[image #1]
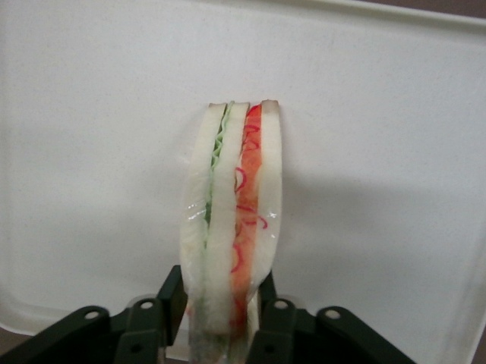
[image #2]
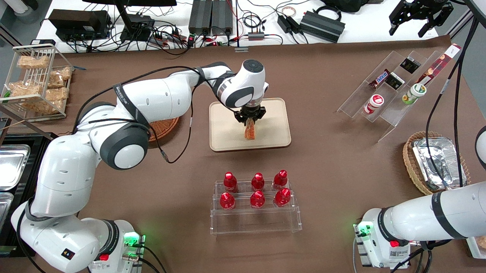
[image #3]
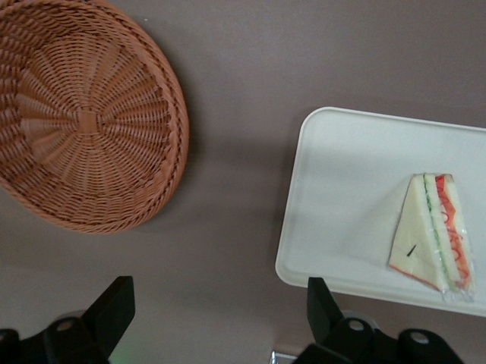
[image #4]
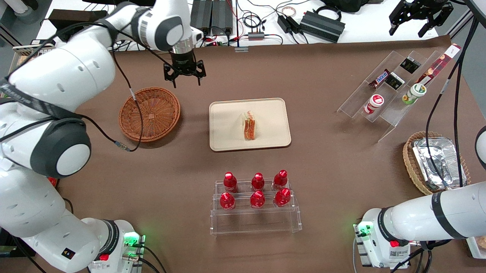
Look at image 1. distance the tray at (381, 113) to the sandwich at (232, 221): 129 millimetres
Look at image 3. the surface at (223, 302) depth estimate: 485 millimetres
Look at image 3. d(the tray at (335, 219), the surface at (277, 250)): 97 millimetres
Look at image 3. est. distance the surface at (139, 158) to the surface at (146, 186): 41 millimetres
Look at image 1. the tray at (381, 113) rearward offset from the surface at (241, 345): 67 millimetres
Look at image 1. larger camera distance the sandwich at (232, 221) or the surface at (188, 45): the surface at (188, 45)
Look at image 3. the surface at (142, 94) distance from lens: 379 millimetres
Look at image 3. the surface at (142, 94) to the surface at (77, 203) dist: 186 millimetres
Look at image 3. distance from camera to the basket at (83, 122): 401 millimetres
